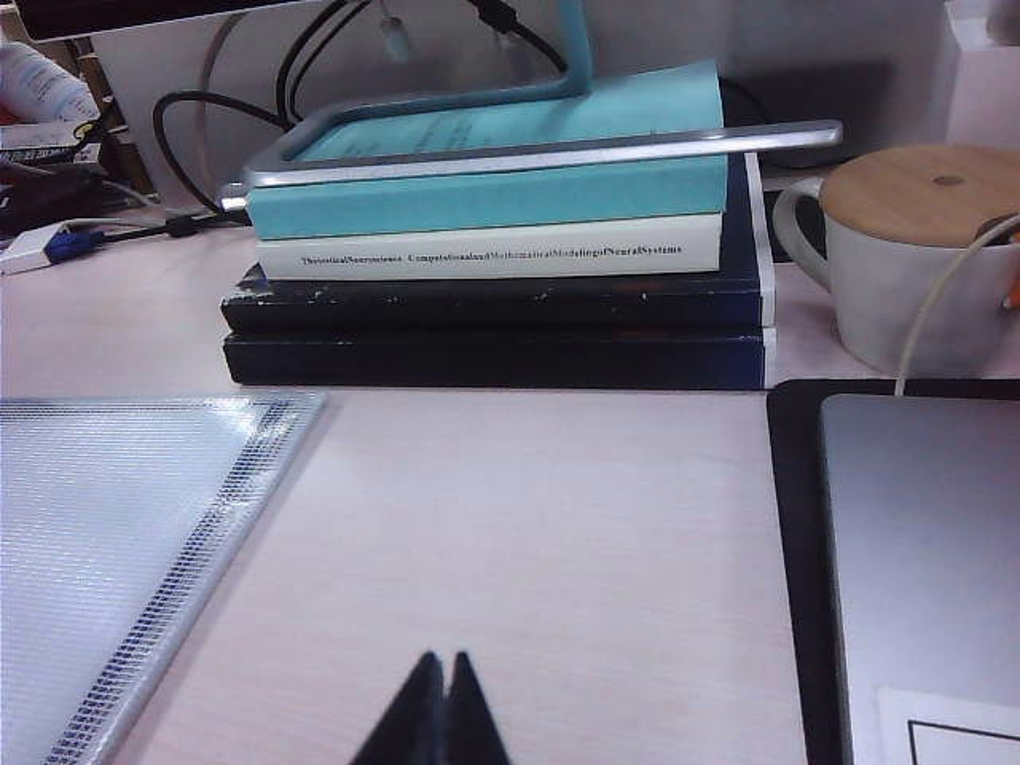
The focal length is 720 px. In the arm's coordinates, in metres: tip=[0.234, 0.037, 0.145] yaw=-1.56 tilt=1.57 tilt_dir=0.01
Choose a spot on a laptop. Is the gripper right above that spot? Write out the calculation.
Laptop: at (926, 560)
Going straight down, the gripper lands: below the picture
Gap right in the picture ≈ 0.120 m
Gap up in the picture ≈ 0.105 m
Picture right, in the arm's axes = (cos(yaw), sin(yaw)) = (cos(-1.56), sin(-1.56)) = (0.011, -1.000)
Picture up, in the arm's axes = (-sin(yaw), cos(yaw)) = (1.000, 0.011)
Move = gap right × picture right + gap up × picture up = 0.120 × (0.011, -1.000) + 0.105 × (1.000, 0.011) = (0.106, -0.119) m
Goal = tip + move = (0.234, 0.037) + (0.106, -0.119) = (0.340, -0.082) m
Length of the move = √(0.106² + (-0.119)²) = 0.159 m
Lined up (within 0.02 m)? 0.159 ≥ 0.02, so no
